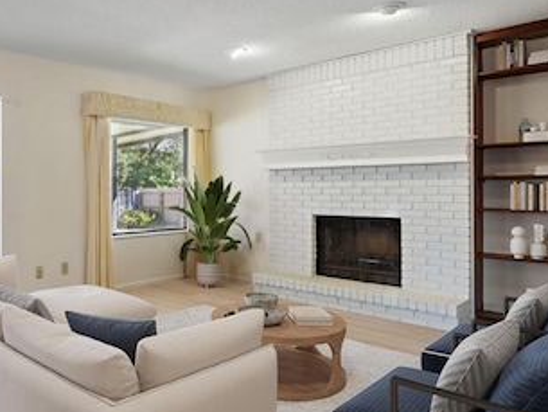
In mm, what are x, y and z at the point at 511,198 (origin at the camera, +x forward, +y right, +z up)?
(4907, 1986, 79)

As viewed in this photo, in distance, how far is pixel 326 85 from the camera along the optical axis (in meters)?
5.64

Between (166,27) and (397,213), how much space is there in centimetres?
298

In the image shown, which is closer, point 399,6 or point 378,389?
point 378,389

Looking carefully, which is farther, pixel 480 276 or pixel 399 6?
pixel 480 276

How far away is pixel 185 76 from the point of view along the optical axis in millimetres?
5779

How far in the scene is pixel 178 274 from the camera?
6437mm

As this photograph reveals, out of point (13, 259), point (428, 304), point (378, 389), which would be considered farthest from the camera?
point (428, 304)

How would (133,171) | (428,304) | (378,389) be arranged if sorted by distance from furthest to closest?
(133,171)
(428,304)
(378,389)

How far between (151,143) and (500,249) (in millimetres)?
4013

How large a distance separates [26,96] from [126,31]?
54.6 inches

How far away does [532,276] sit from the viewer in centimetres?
497

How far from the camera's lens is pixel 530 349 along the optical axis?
1.90 metres

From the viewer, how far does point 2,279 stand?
3221 mm

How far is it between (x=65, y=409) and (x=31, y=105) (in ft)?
13.2

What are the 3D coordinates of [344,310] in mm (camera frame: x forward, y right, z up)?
(5178, 620, -1039)

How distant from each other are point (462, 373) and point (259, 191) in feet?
15.1

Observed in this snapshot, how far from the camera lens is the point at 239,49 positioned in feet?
15.7

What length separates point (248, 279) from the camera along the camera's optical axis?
6.36 metres

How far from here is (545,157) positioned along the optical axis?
16.1 feet

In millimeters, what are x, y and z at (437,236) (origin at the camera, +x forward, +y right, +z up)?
(5129, 1459, -279)

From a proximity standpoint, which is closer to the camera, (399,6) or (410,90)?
(399,6)

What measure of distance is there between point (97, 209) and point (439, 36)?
3.83m
